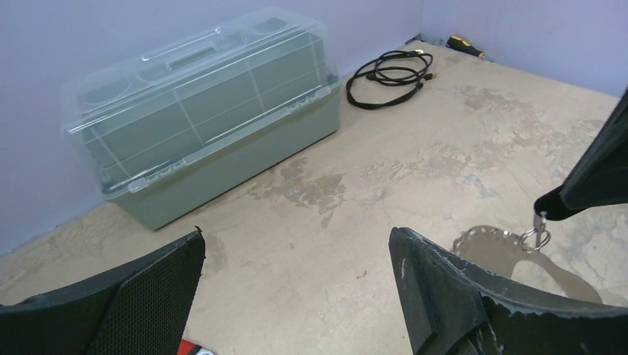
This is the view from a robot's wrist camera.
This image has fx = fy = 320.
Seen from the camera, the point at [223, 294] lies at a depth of 430 mm.
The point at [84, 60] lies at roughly 513 mm from the camera.
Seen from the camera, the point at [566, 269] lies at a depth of 376 mm.
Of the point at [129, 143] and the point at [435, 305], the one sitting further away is the point at [129, 143].
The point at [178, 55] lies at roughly 503 mm from the camera.
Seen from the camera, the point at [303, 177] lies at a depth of 566 mm.
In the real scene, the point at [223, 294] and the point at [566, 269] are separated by 432 mm, point to point.
